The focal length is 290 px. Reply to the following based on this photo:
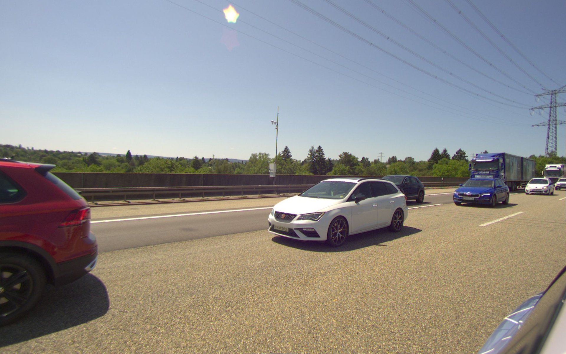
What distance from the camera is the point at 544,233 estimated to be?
7735 millimetres

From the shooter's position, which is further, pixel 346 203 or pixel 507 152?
pixel 507 152

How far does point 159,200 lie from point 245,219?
721 cm

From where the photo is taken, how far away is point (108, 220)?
30.9 ft

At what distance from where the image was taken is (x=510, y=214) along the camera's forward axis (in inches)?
464

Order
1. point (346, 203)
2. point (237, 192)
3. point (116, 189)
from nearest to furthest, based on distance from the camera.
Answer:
point (346, 203), point (116, 189), point (237, 192)

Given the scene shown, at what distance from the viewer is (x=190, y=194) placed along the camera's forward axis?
1697 cm

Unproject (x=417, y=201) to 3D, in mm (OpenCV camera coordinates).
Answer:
(7838, 1539, 16628)

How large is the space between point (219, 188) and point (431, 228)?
11.5 meters

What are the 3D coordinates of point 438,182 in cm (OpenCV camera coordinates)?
(1977, 108, 3632)

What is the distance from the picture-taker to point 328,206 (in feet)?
20.1

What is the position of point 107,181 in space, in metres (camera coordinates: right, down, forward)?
(-8.34, 0.38, 14.24)

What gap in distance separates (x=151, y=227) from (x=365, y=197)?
226 inches

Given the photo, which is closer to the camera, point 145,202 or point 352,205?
point 352,205

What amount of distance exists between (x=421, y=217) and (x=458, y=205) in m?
6.05

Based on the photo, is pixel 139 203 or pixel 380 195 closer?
pixel 380 195

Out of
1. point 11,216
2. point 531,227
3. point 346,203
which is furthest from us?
point 531,227

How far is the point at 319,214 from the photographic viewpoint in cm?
596

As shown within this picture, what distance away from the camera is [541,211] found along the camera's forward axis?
1261 centimetres

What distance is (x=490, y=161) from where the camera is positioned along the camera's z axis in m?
29.2

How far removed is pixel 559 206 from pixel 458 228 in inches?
442

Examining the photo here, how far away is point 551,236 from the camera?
7.39m

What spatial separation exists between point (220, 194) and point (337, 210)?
1302cm
